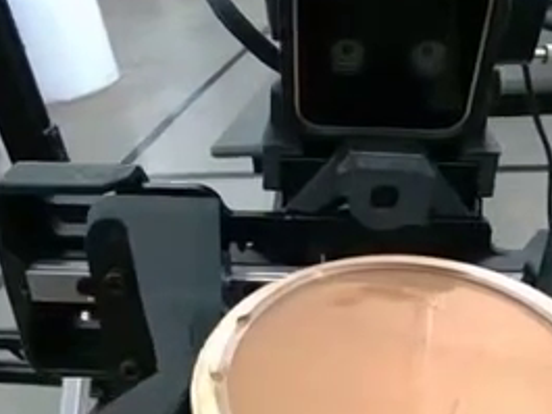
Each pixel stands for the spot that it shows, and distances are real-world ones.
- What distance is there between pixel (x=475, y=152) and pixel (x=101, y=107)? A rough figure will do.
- Around 4.09 m
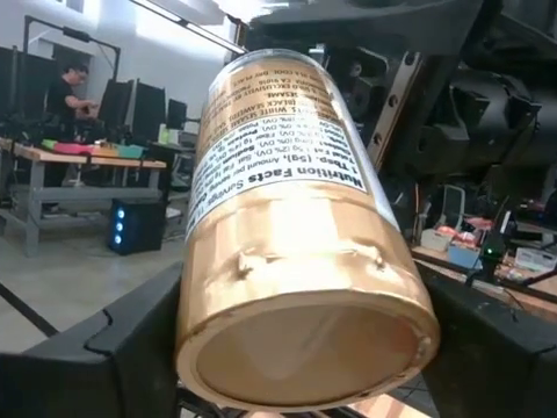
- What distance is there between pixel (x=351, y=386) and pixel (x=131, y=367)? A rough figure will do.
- Around 0.06 m
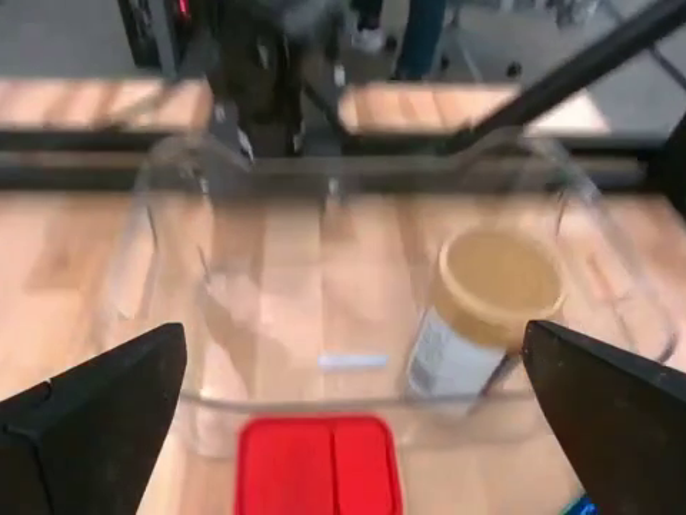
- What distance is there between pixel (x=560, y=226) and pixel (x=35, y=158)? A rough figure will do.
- Around 0.47 m
